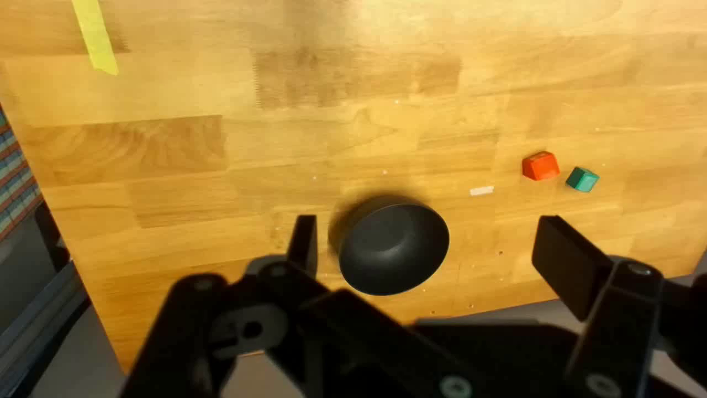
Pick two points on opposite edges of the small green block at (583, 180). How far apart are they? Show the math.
Actual size: about 4.2 cm
Edges: (570, 173), (593, 186)
Size in pixels = sqrt((593 - 570)^2 + (186 - 173)^2) = 26 px
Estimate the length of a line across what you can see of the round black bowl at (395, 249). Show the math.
Actual size: about 17.4 cm
Edges: (340, 268), (448, 229)
Size in pixels = sqrt((448 - 340)^2 + (268 - 229)^2) = 115 px
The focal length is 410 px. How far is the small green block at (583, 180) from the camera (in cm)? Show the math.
Depth = focal length * actual size / size in pixels = 410 * 4.2 / 26 = 66.2 cm
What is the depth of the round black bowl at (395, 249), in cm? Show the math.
Depth = focal length * actual size / size in pixels = 410 * 17.4 / 115 = 62.0 cm
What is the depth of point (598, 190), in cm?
69.9
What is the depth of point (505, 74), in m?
0.557
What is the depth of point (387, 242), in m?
0.652
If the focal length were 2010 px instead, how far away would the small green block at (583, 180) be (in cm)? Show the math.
Depth = focal length * actual size / size in pixels = 2010 * 4.2 / 26 = 324.7 cm
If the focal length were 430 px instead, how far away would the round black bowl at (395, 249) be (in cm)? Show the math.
Depth = focal length * actual size / size in pixels = 430 * 17.4 / 115 = 65.1 cm
